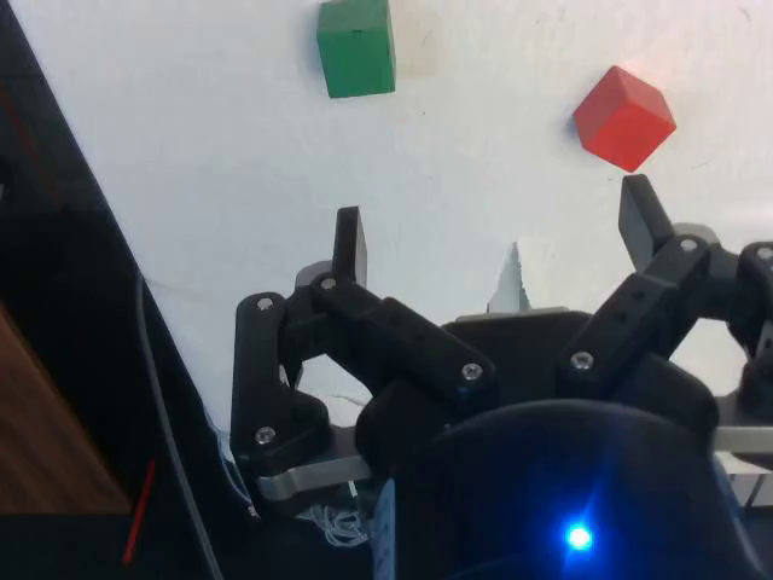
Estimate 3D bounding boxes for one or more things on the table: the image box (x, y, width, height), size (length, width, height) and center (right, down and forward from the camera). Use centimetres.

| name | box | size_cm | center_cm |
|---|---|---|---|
| red cube | [574, 66, 102, 106] | [5.1, 4.9, 5.3] | [17.9, -13.4, 56.3] |

